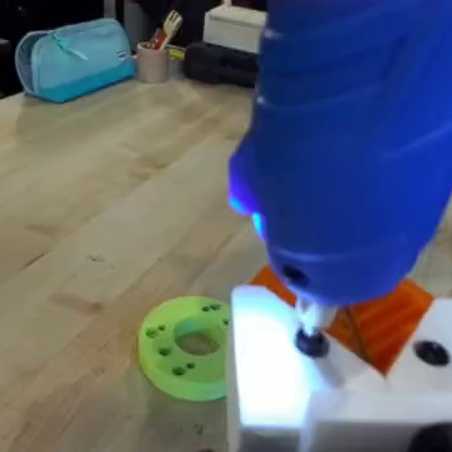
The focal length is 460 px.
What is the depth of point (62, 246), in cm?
44.1
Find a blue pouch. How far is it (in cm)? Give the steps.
Position in the image: (70, 59)
Opposite edges: (68, 26), (86, 92)
Apparent span = √((86 - 68)² + (92 - 26)²) = 68 px
Real span ≈ 10.8 cm
Distance = focal length × real span / apparent span = 460 × 10.8 / 68 = 73.1 cm
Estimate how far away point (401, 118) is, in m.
0.096
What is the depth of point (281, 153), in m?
0.109
